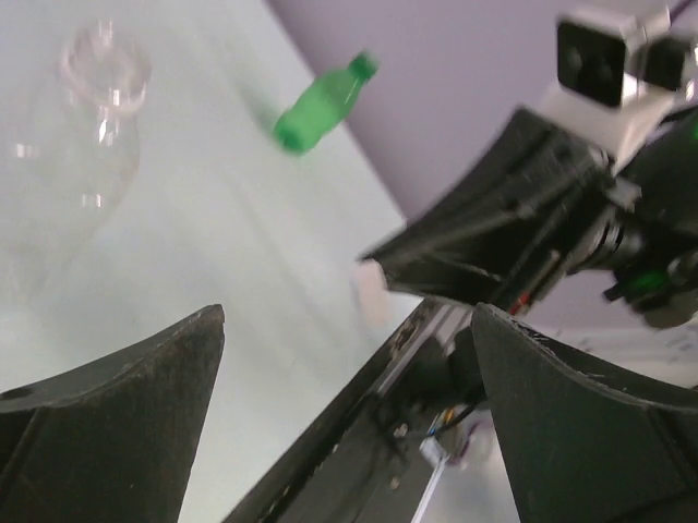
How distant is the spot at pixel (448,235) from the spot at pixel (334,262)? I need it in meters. 0.348 m
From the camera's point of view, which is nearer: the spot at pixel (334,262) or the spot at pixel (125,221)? the spot at pixel (125,221)
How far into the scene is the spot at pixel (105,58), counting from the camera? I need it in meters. 0.428 m
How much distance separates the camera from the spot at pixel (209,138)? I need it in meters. 0.484 m
